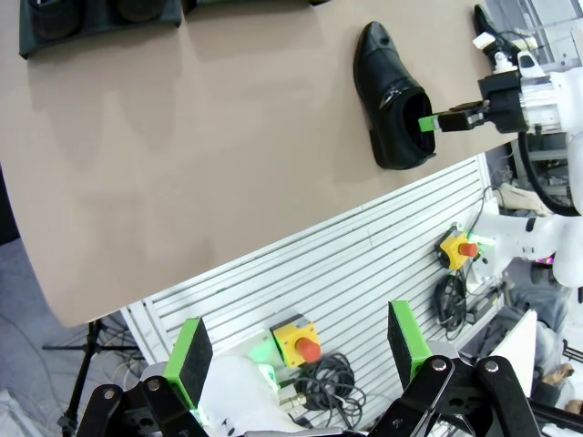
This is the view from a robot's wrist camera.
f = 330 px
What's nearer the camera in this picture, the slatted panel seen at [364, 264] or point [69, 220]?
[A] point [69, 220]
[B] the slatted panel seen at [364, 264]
A
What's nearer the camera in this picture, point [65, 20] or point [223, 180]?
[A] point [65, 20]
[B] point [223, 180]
A
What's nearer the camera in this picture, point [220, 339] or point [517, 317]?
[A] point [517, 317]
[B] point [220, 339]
B
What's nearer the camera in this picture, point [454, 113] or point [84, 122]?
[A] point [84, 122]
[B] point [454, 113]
A
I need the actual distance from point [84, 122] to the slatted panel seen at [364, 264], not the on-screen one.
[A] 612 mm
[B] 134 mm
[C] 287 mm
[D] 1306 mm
A
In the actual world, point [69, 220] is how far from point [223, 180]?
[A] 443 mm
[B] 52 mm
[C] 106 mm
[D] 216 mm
D
